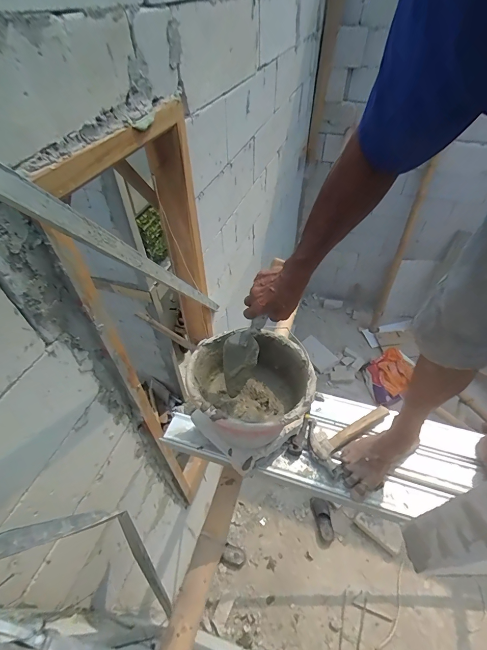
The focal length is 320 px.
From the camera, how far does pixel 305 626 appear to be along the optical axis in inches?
72.96

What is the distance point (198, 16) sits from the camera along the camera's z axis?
31.50 inches

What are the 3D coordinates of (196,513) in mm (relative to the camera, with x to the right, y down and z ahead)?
(-302, 1208, 2042)

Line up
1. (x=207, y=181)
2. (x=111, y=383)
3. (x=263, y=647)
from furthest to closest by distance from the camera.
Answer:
1. (x=263, y=647)
2. (x=207, y=181)
3. (x=111, y=383)

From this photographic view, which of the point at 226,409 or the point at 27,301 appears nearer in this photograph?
the point at 27,301

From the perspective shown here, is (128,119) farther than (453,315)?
Yes

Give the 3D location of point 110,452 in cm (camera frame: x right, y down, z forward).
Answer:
(-35.2, 33.8, 84.3)

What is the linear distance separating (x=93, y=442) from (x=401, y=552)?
2.250m

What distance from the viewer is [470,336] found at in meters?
0.454

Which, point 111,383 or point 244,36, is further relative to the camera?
point 244,36

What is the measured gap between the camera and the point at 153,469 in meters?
1.157

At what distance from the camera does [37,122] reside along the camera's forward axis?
1.555ft

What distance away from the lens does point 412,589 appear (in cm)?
195.2

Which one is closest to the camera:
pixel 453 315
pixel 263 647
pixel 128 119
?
pixel 453 315

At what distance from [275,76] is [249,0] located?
0.443 meters

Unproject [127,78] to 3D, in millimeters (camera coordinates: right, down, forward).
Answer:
(-215, -457, 590)

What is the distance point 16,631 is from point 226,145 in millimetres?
1218

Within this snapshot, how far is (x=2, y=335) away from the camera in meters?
0.475

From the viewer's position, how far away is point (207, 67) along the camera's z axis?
0.892 metres

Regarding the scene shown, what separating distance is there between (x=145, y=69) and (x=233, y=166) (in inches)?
23.25

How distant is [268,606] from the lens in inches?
75.25

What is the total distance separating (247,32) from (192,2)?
0.382 m

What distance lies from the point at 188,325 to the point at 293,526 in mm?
1711
